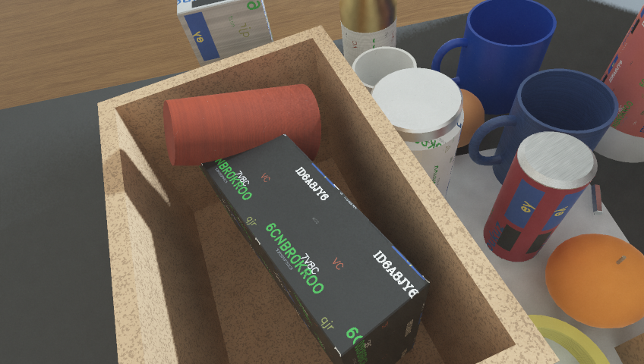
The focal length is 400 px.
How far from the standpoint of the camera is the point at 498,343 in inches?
8.32

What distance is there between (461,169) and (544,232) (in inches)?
5.36

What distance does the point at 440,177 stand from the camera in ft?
1.234

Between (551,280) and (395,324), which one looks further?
(551,280)

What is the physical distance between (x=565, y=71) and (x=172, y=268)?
1.278 ft

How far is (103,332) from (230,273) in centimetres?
13.5

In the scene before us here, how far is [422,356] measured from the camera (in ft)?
1.136

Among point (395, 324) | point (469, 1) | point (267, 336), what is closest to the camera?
point (395, 324)

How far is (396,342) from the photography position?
0.918ft

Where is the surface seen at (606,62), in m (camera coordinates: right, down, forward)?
(0.369, -0.155, 0.522)

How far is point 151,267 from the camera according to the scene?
0.882ft

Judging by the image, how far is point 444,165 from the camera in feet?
1.190

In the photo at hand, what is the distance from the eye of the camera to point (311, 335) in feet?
1.206

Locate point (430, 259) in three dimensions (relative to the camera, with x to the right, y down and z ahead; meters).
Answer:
(0.072, 0.052, 0.269)

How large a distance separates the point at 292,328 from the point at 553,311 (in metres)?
0.234

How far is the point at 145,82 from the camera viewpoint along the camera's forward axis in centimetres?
61.8

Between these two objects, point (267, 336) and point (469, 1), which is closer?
point (267, 336)

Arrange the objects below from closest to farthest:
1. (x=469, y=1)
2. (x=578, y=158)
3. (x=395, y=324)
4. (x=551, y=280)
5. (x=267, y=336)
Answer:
(x=395, y=324) < (x=578, y=158) < (x=551, y=280) < (x=267, y=336) < (x=469, y=1)

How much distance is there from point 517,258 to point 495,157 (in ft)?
0.354

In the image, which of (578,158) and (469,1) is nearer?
(578,158)

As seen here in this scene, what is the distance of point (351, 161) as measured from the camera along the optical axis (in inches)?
15.15

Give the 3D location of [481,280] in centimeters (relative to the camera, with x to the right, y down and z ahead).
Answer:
(8.3, 5.2, 21.0)

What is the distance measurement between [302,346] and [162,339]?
15.5 cm
